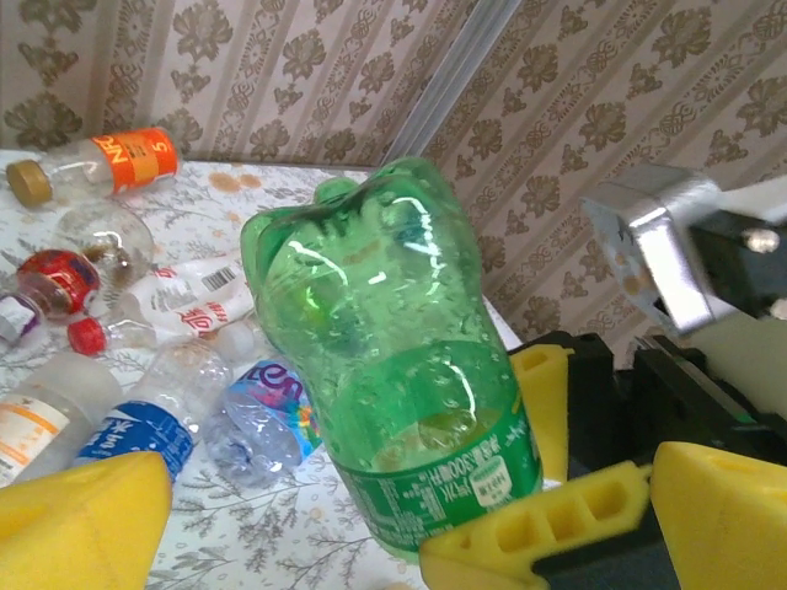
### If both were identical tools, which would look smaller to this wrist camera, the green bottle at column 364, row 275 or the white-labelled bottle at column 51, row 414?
the white-labelled bottle

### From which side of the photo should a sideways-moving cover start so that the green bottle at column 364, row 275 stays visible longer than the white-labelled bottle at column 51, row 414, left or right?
left

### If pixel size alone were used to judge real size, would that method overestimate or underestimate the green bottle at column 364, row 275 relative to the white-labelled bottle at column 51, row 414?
overestimate

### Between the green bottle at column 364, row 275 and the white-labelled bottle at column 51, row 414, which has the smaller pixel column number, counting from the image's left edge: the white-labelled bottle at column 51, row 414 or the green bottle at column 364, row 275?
the white-labelled bottle

